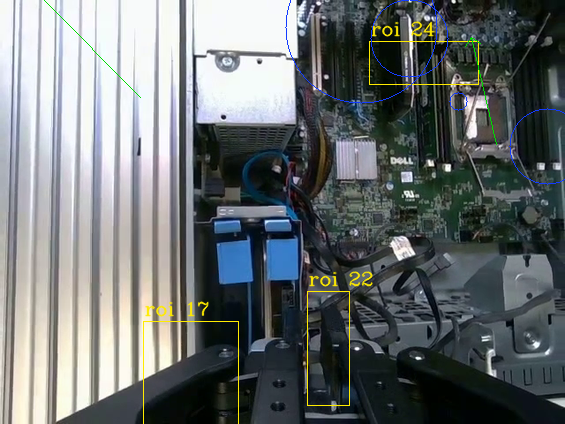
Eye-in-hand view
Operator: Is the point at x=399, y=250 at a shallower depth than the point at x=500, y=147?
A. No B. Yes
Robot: B
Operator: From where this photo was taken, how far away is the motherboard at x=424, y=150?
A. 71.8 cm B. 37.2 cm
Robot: B
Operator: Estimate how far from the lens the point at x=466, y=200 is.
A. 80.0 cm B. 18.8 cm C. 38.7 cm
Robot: C
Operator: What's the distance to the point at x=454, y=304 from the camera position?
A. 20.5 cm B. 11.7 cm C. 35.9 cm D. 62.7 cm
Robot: C
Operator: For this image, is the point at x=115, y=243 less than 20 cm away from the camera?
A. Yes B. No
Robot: B
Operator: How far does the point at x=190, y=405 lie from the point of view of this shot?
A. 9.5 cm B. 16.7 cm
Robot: A
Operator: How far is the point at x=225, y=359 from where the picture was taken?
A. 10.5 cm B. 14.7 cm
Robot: A
